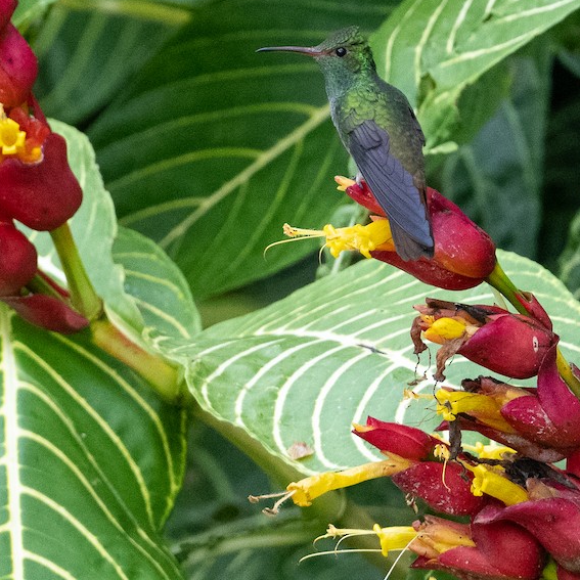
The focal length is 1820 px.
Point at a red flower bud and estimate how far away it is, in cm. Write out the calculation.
Location: (484, 338)
Opposite edges: (411, 322), (550, 351)
Apparent size = sqrt((550 - 411)^2 + (351 - 322)^2) = 142 px
True size ≈ 4.1 cm
Depth = focal length * true size / apparent size = 1820 * 4.1 / 142 = 52.5 cm
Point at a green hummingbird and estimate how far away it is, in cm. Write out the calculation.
Location: (377, 135)
Opposite edges: (332, 32), (431, 255)
Apparent size = sqrt((431 - 332)^2 + (255 - 32)^2) = 244 px
True size ≈ 7.9 cm
Depth = focal length * true size / apparent size = 1820 * 7.9 / 244 = 58.9 cm
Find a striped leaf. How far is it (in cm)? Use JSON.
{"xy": [353, 359], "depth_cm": 61.6}
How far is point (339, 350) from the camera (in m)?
0.622
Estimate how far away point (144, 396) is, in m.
0.694
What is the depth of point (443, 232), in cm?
54.4
